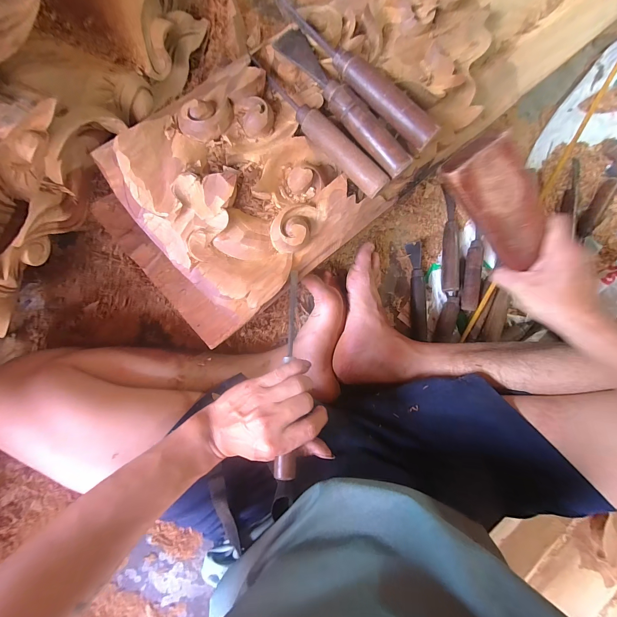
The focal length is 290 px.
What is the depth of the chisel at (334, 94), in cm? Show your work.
Edge pixels: (281, 34), (404, 170)
Real span ≈ 19.8 cm
Span in pixels = √((404 − 281)² + (170 − 34)²) = 183 px
Depth = focal length × real span ÷ span in pixels = 290 × 19.8 ÷ 183 = 31.4 cm
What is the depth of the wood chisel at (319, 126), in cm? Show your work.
Edge pixels: (265, 73), (384, 187)
Real span ≈ 17.7 cm
Span in pixels = √((384 − 265)² + (187 − 73)²) = 165 px
Depth = focal length × real span ÷ span in pixels = 290 × 17.7 ÷ 165 = 31.1 cm
